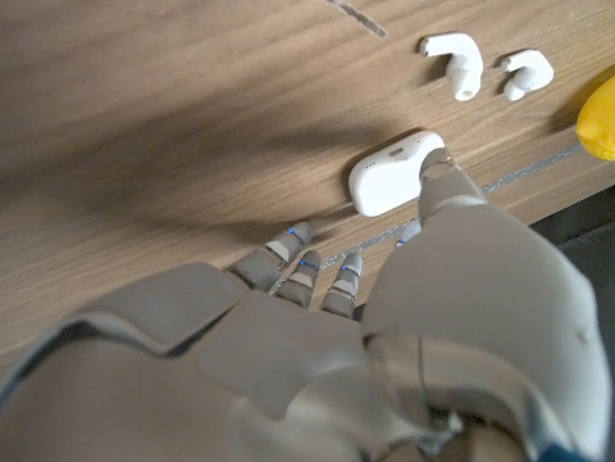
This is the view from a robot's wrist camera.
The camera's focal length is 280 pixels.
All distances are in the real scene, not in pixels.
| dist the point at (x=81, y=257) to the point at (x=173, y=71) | 3.8 inches |
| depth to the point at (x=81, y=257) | 5.7 inches |
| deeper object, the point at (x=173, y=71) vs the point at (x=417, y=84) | The point at (x=417, y=84) |
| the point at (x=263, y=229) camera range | 6.8 inches |
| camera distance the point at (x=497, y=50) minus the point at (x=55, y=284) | -1.5 inches |
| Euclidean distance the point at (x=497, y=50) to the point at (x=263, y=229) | 5.7 inches |
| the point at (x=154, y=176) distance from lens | 4.8 inches |
